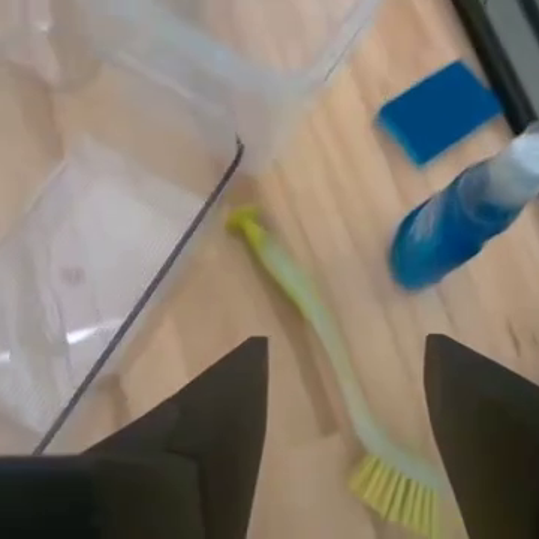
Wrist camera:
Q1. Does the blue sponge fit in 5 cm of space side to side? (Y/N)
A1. N

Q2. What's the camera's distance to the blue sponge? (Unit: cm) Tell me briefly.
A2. Maybe 43.5 cm.

